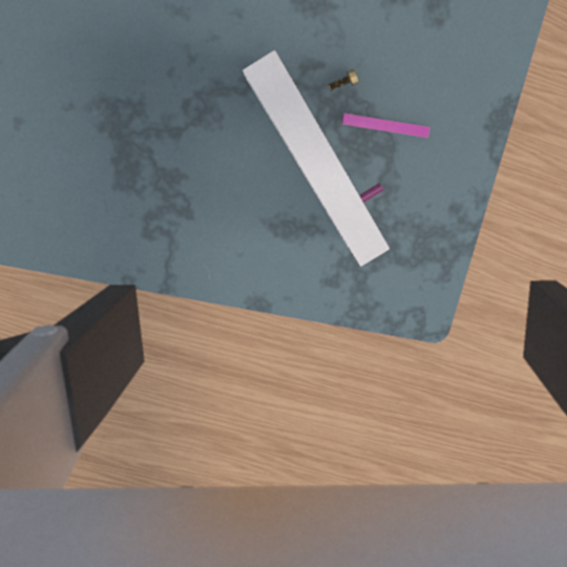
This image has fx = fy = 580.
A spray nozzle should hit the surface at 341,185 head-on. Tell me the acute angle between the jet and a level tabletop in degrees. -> 90
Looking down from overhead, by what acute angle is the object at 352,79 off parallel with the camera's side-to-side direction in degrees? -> 24
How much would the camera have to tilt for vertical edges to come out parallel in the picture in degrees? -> 74
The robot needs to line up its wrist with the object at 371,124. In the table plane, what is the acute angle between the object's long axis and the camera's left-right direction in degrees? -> 7
